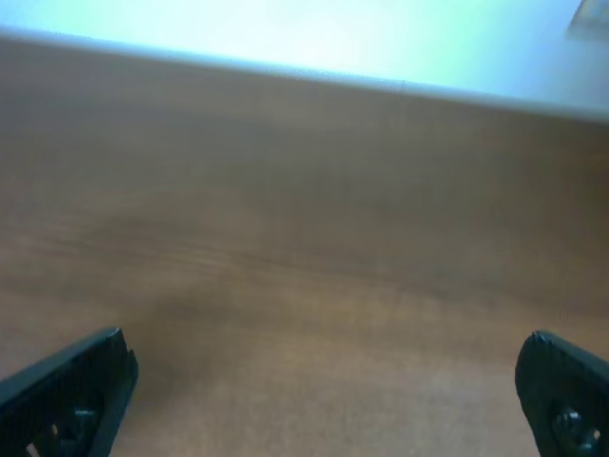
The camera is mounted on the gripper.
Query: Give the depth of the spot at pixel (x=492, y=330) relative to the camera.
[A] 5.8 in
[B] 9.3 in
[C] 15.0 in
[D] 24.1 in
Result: [C] 15.0 in
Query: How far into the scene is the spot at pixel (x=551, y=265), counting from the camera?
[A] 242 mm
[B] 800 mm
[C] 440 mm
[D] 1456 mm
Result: [C] 440 mm
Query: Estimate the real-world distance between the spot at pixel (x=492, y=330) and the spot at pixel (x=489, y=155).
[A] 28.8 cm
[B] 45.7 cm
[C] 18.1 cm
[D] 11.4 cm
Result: [A] 28.8 cm
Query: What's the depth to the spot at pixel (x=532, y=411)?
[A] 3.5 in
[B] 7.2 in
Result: [A] 3.5 in
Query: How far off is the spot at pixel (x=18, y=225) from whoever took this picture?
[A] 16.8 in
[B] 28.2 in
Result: [A] 16.8 in
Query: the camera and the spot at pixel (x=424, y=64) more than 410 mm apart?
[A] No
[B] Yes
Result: [B] Yes
